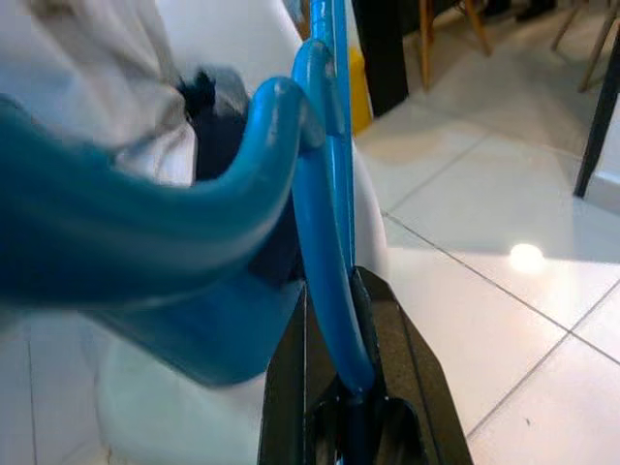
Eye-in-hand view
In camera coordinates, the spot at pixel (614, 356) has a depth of 74.1 cm.
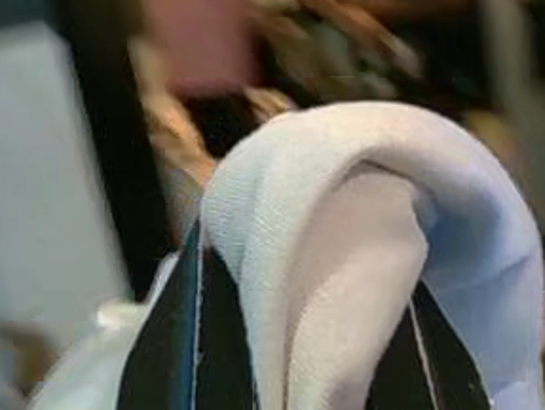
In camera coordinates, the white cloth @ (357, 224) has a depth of 8.2 cm.
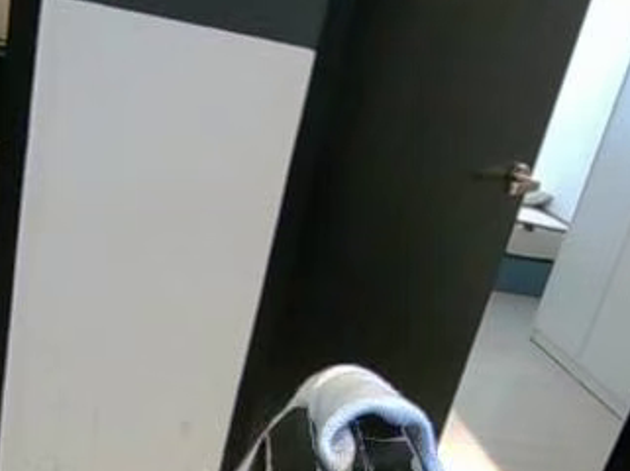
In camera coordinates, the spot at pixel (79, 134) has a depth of 97.1 cm.
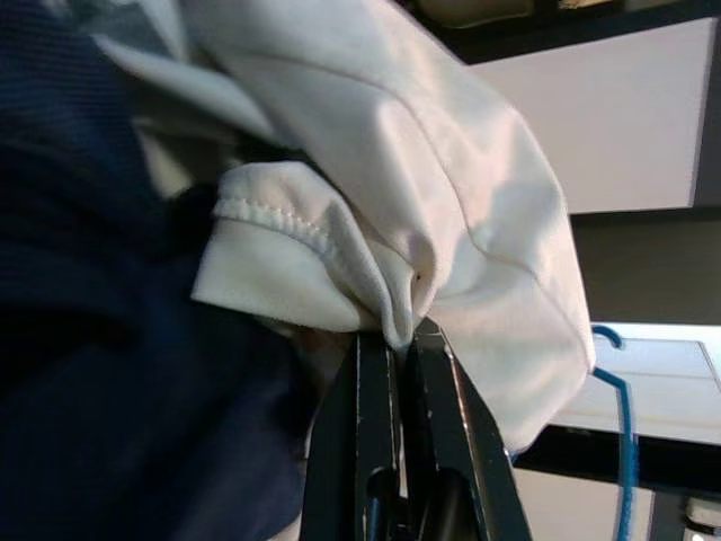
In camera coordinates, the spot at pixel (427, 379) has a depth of 7.8 cm.
